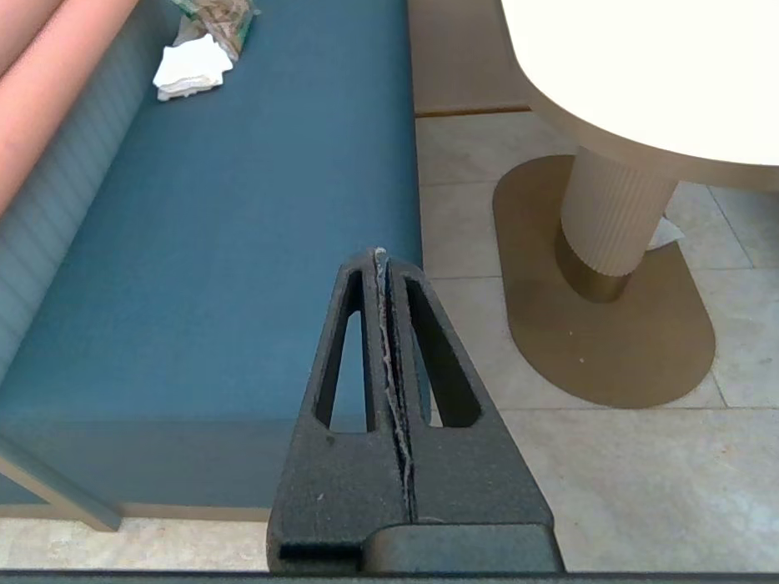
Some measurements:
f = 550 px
- the ribbed pedestal width (real): 406 mm.
- the ribbed pedestal depth estimate: 997 mm.
